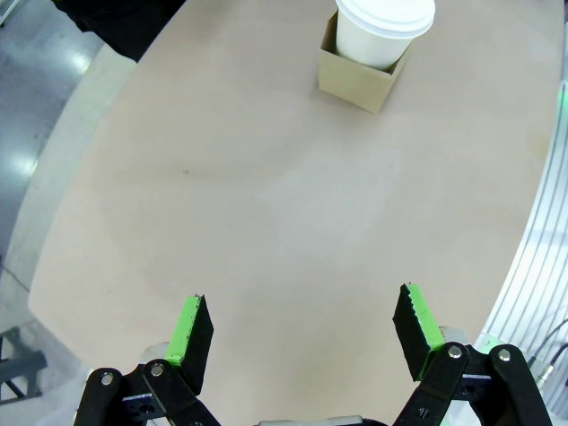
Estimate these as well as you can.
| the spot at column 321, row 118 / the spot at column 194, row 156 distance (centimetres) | 16.8 |
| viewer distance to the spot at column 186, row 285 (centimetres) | 38.5 |
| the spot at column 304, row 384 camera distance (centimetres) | 35.7 |
